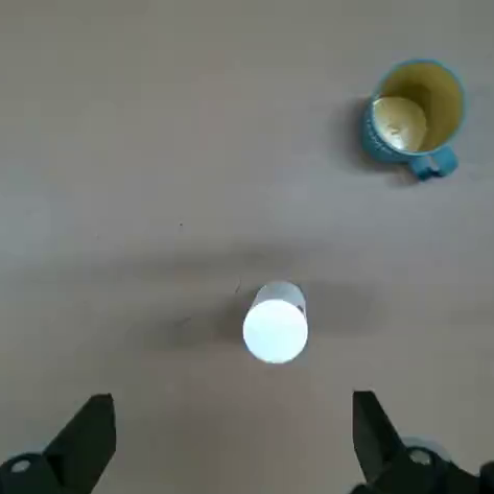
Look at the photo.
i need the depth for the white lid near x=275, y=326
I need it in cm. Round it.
35 centimeters
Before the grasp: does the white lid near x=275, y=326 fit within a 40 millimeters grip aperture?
no
